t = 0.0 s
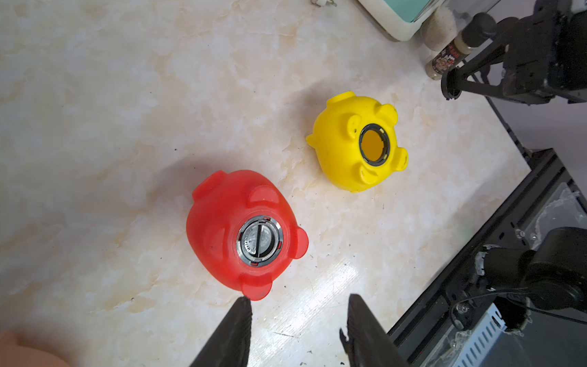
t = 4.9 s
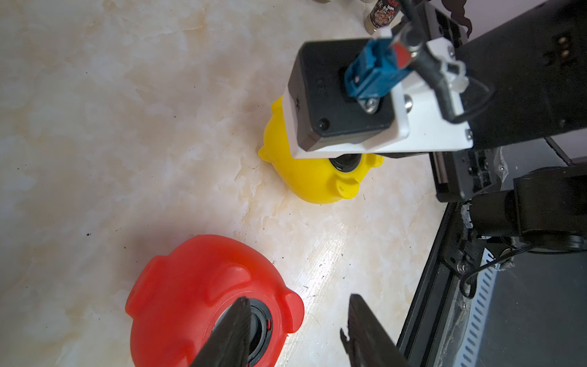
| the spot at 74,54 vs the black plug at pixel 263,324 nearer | The black plug at pixel 263,324. |
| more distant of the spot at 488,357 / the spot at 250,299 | The spot at 488,357. |
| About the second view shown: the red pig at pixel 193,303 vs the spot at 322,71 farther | The red pig at pixel 193,303. |
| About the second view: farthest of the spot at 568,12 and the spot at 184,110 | The spot at 184,110. |
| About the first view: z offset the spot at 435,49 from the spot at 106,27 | 147 millimetres. |
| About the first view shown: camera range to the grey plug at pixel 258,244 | 217 millimetres. |
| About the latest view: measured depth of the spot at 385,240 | 322 millimetres. |
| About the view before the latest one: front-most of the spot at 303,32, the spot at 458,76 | The spot at 458,76. |
